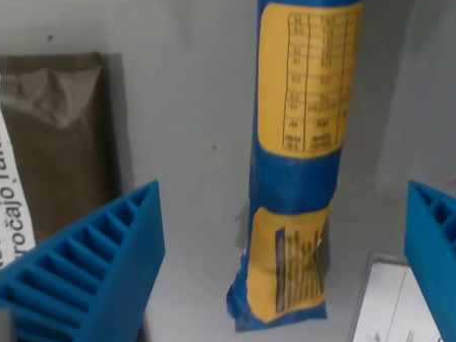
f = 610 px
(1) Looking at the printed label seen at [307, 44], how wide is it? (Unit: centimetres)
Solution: Something like 3.0 centimetres.
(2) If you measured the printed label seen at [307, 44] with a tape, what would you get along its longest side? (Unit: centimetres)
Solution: It's about 4.9 centimetres long.
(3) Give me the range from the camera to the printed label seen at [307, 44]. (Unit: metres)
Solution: About 0.188 metres.
